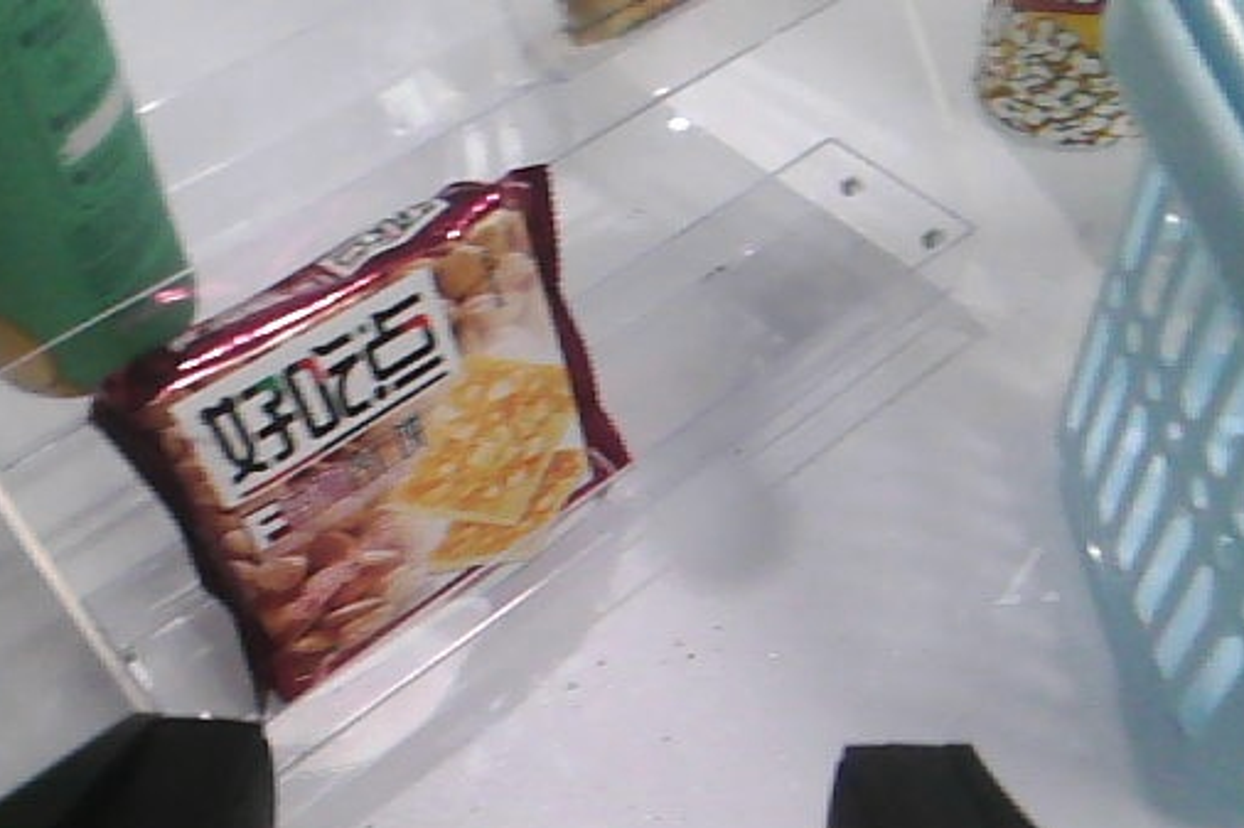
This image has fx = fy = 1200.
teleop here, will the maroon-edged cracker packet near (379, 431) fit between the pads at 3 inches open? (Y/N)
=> N
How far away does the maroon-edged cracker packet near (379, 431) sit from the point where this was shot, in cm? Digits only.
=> 34.9
